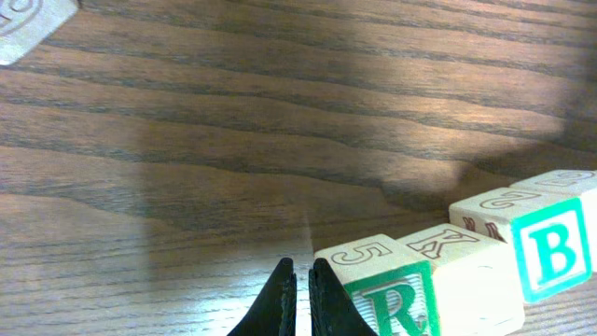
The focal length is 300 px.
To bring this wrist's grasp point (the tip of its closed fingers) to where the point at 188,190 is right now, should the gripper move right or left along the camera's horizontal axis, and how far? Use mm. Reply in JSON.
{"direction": "left", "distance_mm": 38}

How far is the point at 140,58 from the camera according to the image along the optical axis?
10.0 centimetres

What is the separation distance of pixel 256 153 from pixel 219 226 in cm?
2.9

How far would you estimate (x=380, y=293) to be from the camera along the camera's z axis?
0.088 m

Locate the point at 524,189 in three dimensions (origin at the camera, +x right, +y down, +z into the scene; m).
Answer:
(0.090, 0.009, 0.121)

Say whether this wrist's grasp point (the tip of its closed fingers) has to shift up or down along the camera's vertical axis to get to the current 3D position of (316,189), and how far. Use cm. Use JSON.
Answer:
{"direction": "up", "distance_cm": 2.6}

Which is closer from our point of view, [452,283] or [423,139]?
[452,283]

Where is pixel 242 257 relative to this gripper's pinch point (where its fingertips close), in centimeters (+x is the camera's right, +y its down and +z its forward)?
(-2.0, -0.1, 1.5)

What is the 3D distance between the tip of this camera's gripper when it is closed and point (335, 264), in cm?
1.3

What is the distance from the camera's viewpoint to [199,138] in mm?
105

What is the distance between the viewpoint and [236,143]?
108 millimetres

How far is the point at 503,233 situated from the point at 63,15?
157 mm

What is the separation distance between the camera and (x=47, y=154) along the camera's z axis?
0.314ft

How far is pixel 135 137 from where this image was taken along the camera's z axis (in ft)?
0.331

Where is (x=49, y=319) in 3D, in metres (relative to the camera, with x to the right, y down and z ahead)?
(-0.082, 0.050, 0.098)

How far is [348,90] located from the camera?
0.378 feet

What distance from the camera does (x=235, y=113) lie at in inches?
4.22

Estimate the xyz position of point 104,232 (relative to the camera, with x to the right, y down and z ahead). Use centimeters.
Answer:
(-6.5, 2.2, 10.0)

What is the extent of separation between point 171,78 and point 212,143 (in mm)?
25

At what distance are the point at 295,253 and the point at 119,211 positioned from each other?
0.062 meters

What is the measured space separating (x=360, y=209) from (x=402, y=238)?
21 mm

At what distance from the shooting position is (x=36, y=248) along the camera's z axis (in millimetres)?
96

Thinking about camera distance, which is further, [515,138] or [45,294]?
[515,138]

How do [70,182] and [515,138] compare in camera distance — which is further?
[515,138]

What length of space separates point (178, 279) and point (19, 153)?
6.4cm
